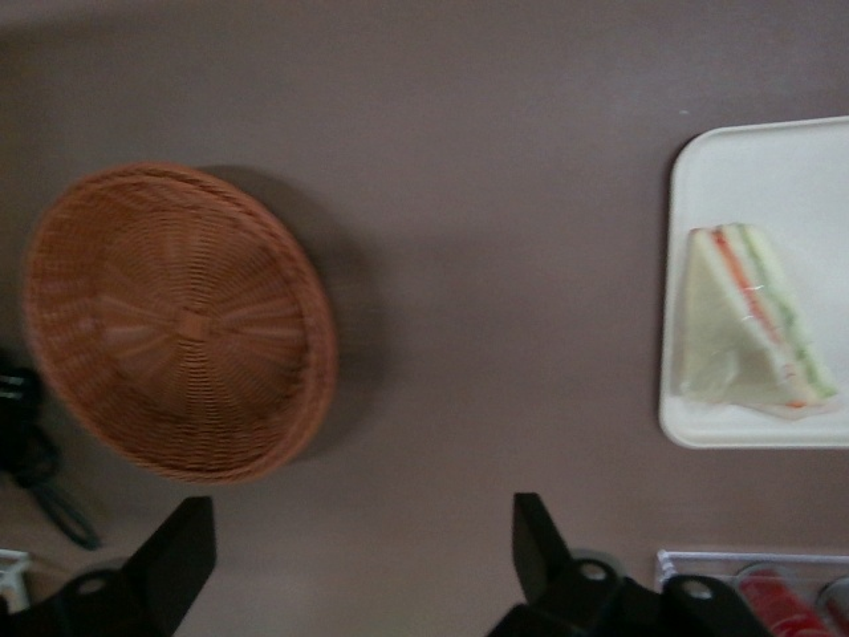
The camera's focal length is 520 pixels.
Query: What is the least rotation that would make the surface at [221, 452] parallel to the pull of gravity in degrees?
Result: 34°
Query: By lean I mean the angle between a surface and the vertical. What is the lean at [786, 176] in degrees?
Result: 90°
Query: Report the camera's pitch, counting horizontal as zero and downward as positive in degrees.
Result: 71°
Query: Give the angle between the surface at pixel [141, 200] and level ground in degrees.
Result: 54°
